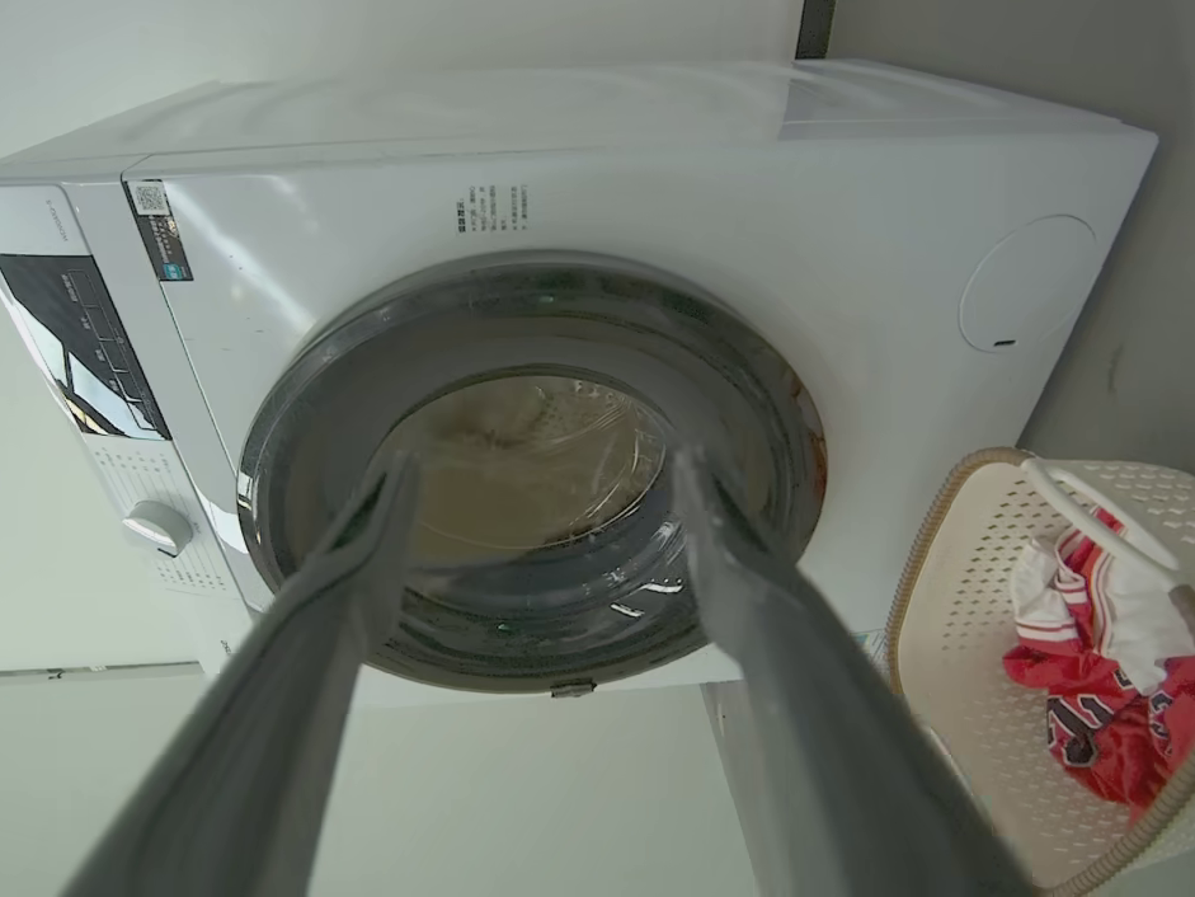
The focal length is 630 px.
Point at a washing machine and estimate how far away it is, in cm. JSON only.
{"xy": [530, 276], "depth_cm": 40.0}
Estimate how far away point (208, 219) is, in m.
0.402
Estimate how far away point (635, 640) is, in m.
0.651
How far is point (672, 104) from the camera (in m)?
0.531
